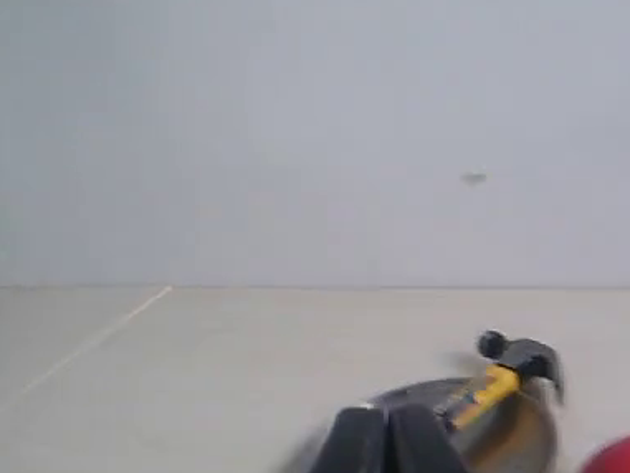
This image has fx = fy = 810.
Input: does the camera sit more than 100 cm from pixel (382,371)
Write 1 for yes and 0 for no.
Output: 0
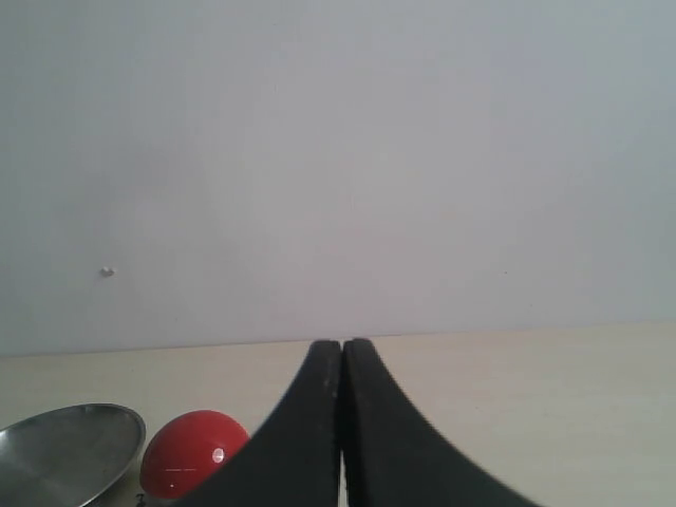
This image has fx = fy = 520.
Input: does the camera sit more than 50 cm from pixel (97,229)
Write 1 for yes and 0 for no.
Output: 1
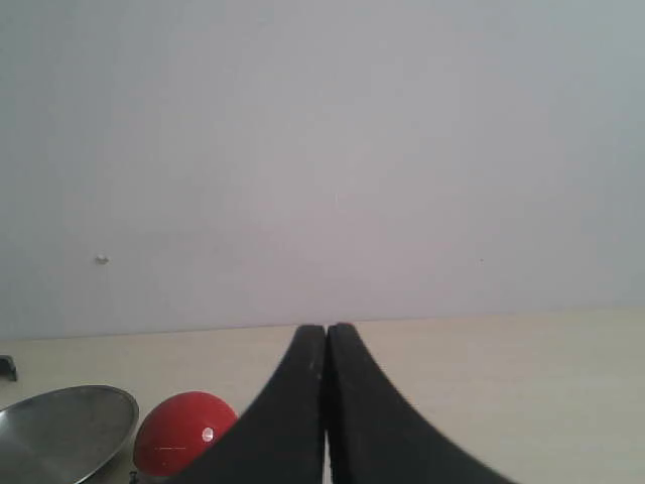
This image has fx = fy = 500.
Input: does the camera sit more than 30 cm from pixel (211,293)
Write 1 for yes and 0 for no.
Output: 1
